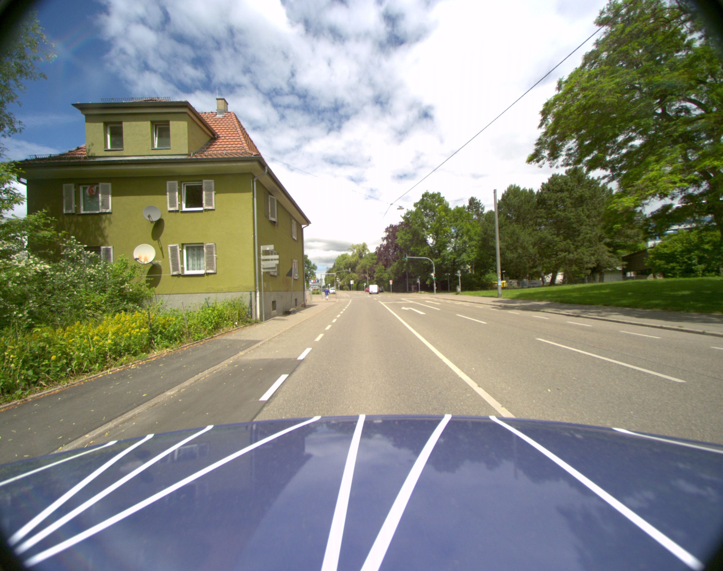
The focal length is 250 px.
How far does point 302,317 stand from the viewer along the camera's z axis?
1442cm

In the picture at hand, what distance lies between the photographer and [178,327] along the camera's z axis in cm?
697

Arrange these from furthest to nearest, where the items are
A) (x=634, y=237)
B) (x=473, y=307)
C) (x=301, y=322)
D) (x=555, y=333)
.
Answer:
1. (x=634, y=237)
2. (x=473, y=307)
3. (x=301, y=322)
4. (x=555, y=333)

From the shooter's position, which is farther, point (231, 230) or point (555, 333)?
point (231, 230)

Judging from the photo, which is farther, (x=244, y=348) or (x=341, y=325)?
(x=341, y=325)

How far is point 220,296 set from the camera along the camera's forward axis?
35.6 feet

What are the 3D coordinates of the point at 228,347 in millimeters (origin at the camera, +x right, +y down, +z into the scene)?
(-3873, 1697, 7336)

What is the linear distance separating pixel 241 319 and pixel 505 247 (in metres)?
37.5

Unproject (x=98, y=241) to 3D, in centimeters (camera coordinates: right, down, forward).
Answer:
(-1134, -203, 1088)

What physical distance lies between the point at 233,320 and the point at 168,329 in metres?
2.68

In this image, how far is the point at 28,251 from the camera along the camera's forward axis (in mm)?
4771

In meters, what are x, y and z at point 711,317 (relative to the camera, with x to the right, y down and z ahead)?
(12.50, 1.05, 9.10)

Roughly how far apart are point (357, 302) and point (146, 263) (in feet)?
57.9

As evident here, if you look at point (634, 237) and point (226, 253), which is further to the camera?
point (634, 237)

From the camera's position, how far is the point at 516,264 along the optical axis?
36.0 meters

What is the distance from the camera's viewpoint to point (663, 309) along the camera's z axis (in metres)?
10.8

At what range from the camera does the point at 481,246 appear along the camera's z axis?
41.0 meters

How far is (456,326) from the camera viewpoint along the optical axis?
31.9 ft

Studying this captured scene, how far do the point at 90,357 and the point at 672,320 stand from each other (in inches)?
661

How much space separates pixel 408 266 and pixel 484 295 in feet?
80.7

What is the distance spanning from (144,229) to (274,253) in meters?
5.39

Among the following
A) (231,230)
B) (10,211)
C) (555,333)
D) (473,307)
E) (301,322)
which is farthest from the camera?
(473,307)

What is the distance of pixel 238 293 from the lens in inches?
426
